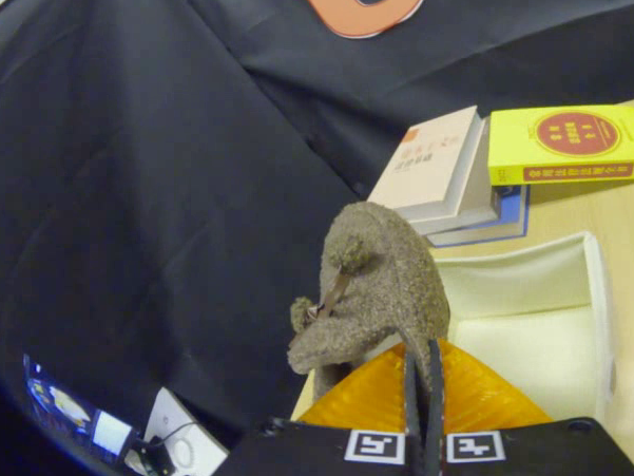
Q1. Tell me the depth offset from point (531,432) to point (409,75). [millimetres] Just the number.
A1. 657

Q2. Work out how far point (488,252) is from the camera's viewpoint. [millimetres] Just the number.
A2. 458

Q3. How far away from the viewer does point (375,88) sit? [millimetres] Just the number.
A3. 795

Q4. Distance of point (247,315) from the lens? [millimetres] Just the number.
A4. 960

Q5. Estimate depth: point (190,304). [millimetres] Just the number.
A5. 880

